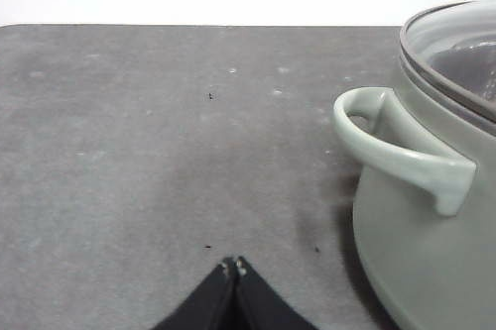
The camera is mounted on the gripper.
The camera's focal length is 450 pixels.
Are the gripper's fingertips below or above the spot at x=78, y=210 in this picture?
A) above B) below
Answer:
B)
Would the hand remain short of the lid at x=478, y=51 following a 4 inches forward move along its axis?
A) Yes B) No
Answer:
A)
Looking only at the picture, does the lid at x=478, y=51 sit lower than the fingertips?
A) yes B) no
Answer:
B)
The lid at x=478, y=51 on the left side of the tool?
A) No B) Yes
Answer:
A)
